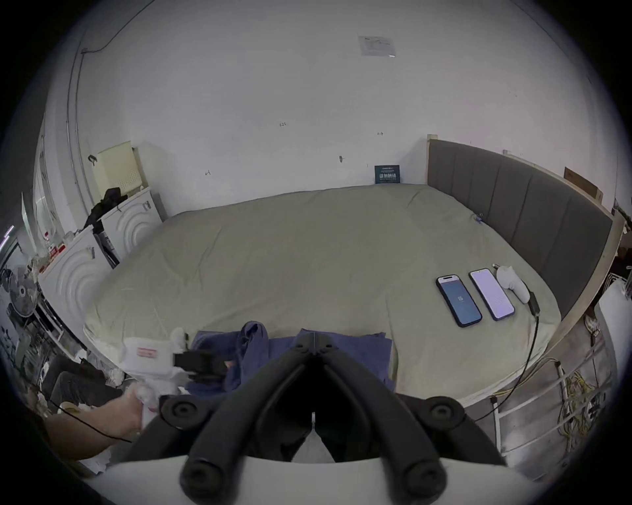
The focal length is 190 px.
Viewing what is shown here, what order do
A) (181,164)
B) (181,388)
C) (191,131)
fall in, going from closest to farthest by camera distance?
(181,388)
(191,131)
(181,164)

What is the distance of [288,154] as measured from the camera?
3.618ft

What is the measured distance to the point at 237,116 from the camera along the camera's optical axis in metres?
0.943

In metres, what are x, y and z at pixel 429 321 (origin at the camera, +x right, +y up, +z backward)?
(0.240, -0.146, -0.334)

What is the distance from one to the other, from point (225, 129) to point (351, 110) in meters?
0.834

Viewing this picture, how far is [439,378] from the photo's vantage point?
23.6cm

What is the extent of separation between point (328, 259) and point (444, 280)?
12.90 inches

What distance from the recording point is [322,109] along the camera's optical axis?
92.8cm

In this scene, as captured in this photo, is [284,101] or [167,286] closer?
[167,286]

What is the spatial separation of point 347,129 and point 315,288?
1034 mm

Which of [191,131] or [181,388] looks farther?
[191,131]

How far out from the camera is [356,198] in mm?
941

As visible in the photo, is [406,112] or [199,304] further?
[406,112]

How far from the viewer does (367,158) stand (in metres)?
1.093

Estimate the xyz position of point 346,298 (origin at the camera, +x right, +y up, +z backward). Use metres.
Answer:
(0.071, -0.105, -0.423)

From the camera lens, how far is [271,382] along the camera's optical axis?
0.061 meters

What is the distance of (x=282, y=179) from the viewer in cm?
120.0

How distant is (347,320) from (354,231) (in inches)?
14.21

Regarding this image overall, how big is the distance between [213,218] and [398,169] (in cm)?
123.0

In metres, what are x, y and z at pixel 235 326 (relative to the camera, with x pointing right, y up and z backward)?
(-0.186, -0.171, -0.387)

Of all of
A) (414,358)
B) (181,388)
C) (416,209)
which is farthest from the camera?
(416,209)

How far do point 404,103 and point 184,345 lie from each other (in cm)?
149.1

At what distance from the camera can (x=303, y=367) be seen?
0.074 m
